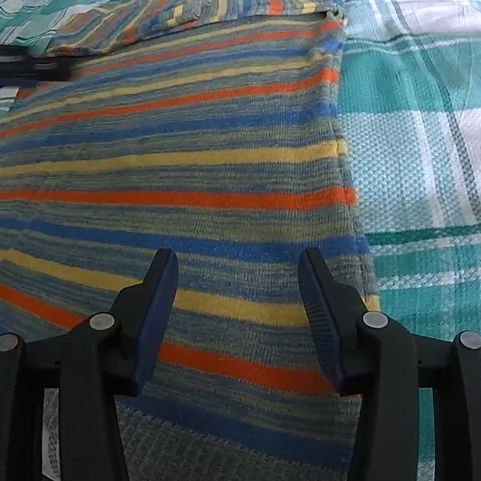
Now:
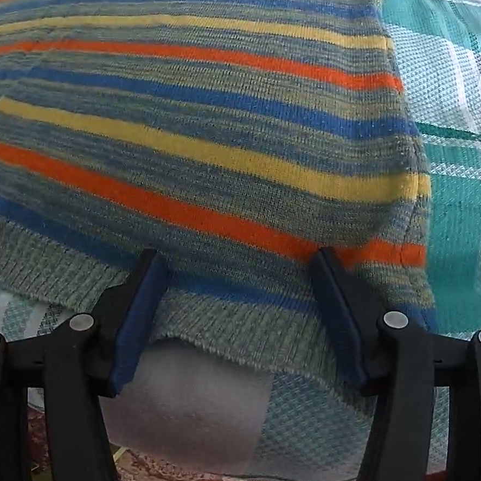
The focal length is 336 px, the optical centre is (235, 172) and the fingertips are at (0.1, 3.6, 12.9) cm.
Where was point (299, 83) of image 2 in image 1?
[246, 216]
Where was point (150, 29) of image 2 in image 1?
[120, 173]
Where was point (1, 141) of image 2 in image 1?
[15, 288]
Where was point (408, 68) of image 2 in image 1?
[365, 168]
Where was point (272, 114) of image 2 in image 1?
[220, 255]
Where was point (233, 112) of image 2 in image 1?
[186, 256]
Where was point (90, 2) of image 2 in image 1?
[73, 143]
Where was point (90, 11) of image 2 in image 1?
[74, 154]
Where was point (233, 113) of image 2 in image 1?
[186, 257]
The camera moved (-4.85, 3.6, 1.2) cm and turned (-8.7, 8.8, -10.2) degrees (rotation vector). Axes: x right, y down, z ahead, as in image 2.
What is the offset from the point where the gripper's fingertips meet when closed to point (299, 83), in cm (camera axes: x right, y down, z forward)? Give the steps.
In image 1: (246, 216)
Lens distortion: small
Without the rotation = (246, 216) rotated by (8.7, -8.8, 10.2) degrees = (191, 162)
Shift in x = 191 − 299 = -108 px
Pixels from centre = 191 − 235 = -44 px
Depth = (focal length × move right − pixels from centre × move ahead) ÷ shift = (336 × (-4.85) − (-44) × 1.2) ÷ (-108) = (-1629.6 − (-52.8)) ÷ (-108) = -1576.8 ÷ (-108) = 14.6 cm
Right of the camera ≈ 2.9 cm
Down from the camera ≈ -4.0 cm
From the fingertips = (right, down, depth) − fingertips = (2.9, -4.0, 14.6) − (0.1, 3.6, 12.9) = (2.8, -7.6, 1.7) cm
Between the fingers? no
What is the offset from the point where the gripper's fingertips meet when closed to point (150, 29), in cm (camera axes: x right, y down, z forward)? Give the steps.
In image 1: (120, 173)
Lens distortion: significant, but it mostly cancels in the depth
Without the rotation = (120, 173) rotated by (8.7, -8.8, 10.2) degrees = (63, 93)
Shift in x = 63 − 150 = -87 px
Pixels from centre = 63 − 235 = -172 px
Depth = (focal length × move right − pixels from centre × move ahead) ÷ shift = (336 × (-4.85) − (-172) × 1.2) ÷ (-87) = (-1629.6 − (-206.4)) ÷ (-87) = -1423.2 ÷ (-87) = 16.4 cm
Right of the camera ≈ -4.5 cm
Down from the camera ≈ -7.6 cm
From the fingertips = (right, down, depth) − fingertips = (-4.5, -7.6, 16.4) − (0.1, 3.6, 12.9) = (-4.6, -11.2, 3.5) cm
Between the fingers? no
